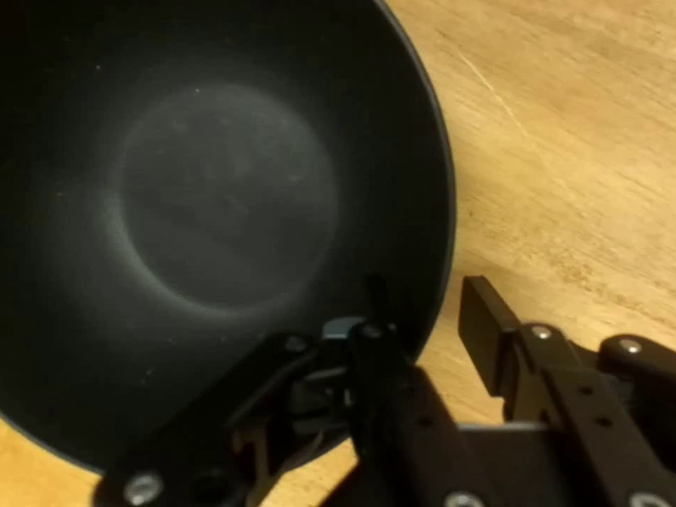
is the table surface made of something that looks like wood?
yes, it looks like wood
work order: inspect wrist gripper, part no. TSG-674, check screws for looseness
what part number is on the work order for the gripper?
the part number is TSG-674.
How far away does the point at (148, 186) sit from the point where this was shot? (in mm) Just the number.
213
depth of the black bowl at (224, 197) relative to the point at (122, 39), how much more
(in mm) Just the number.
29
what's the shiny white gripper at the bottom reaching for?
the gripper is actually black, and one of its fingers is at the bowl's edge.
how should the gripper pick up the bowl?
pinch it gently by the rim and keep it level
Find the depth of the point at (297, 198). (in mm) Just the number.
206
